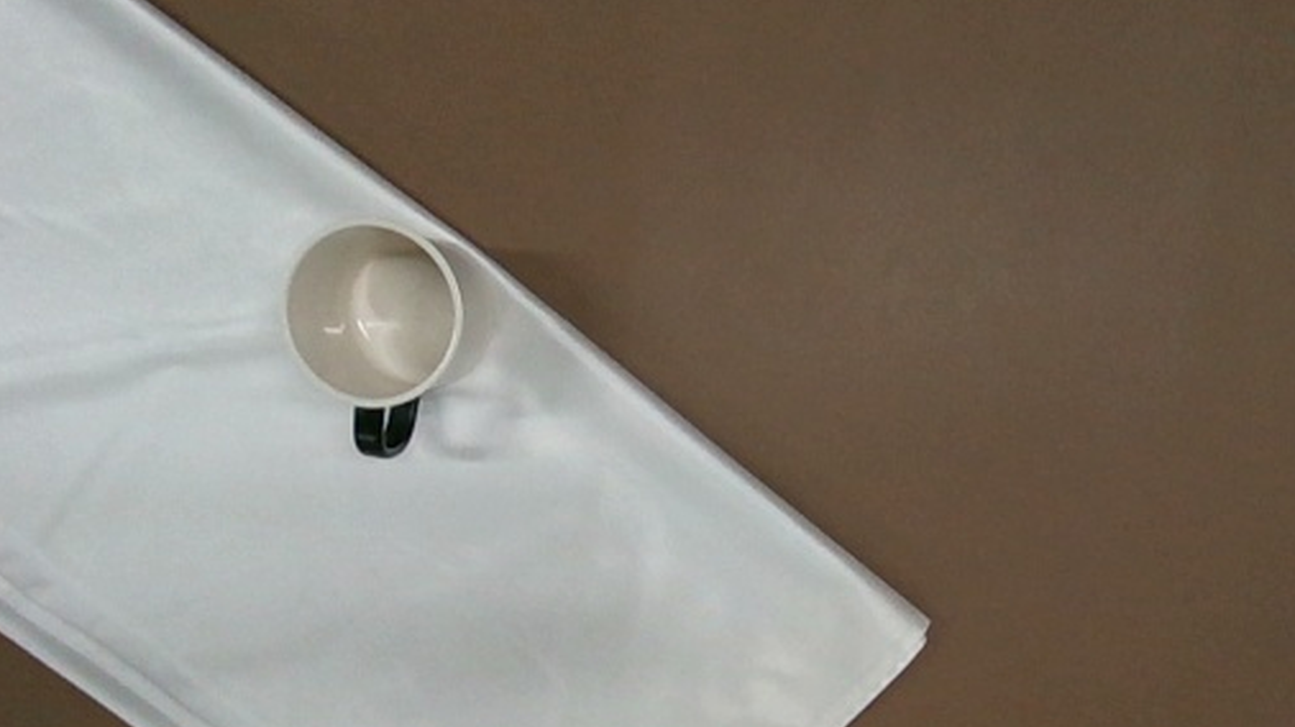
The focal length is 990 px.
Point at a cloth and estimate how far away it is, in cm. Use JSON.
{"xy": [543, 651], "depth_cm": 60.6}
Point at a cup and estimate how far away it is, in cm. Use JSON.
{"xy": [372, 295], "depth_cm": 58.3}
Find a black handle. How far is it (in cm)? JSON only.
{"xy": [382, 433], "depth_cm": 57.5}
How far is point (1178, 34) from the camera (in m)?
0.559
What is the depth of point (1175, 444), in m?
0.586
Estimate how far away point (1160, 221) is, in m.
0.571
